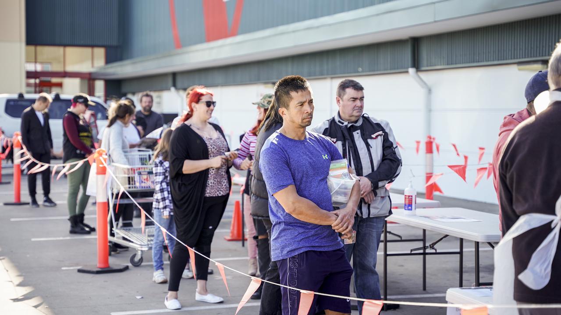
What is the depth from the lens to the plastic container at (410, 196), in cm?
605.5
